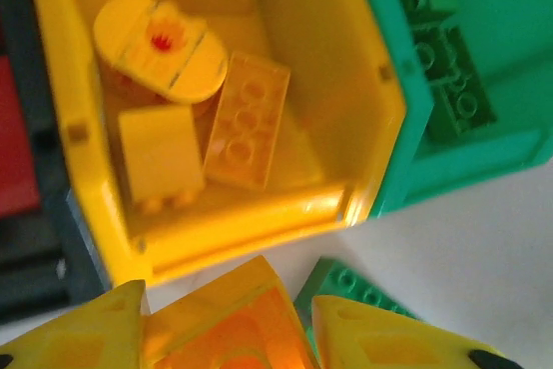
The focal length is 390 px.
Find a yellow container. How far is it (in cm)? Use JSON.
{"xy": [244, 226], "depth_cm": 16.5}
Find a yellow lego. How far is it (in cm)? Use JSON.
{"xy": [239, 351], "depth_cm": 7.8}
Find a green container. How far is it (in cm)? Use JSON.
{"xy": [502, 26], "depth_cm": 21.8}
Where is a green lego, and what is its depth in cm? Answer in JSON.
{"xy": [353, 284], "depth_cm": 19.1}
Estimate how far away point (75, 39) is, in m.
0.125
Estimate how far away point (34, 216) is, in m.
0.183
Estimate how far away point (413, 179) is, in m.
0.185
